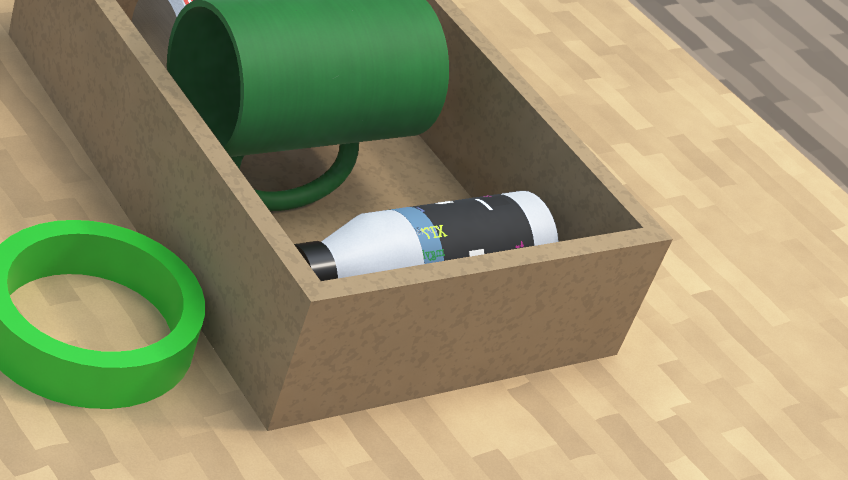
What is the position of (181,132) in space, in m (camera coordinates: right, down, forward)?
(-0.108, -0.048, 0.792)

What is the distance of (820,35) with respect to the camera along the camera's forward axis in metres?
2.99

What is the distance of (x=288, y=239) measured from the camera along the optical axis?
0.75 meters

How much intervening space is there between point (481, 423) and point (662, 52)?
0.41m

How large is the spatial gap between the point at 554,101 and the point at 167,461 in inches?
15.95

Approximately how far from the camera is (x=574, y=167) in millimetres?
869

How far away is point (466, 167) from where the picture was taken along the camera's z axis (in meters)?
0.94

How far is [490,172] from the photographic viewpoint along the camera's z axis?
92.4 cm

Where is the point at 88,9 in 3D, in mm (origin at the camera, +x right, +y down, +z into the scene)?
(-161, -111, 854)

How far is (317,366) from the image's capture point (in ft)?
2.46

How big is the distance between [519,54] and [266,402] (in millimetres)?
389

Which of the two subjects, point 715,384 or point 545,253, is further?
point 715,384

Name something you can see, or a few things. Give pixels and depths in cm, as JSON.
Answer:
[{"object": "mug", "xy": [310, 77], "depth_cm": 81.3}]

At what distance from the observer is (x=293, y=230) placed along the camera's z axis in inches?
34.37

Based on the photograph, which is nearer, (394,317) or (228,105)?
(394,317)

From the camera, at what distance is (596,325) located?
2.782 ft

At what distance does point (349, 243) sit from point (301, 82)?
7.7cm

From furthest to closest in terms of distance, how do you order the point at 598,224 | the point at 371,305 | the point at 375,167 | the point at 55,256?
the point at 375,167
the point at 598,224
the point at 55,256
the point at 371,305
